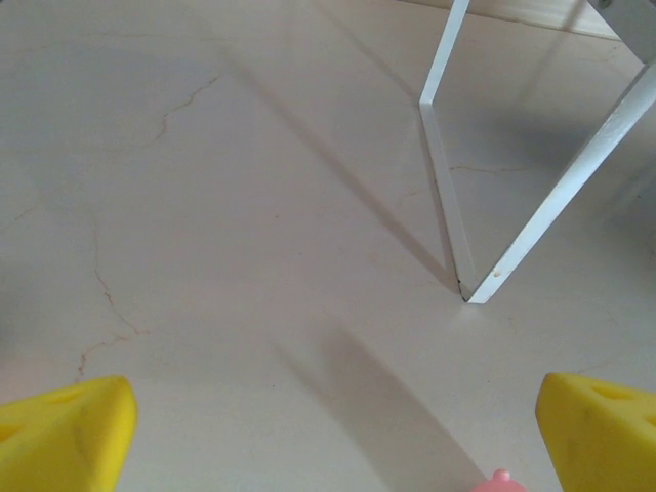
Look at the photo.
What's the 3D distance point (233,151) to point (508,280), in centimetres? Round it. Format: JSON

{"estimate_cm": 21}

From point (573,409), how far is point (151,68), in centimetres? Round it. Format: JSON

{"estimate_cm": 37}

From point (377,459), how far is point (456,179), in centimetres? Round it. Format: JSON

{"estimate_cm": 21}

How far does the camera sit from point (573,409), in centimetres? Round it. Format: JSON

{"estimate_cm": 8}

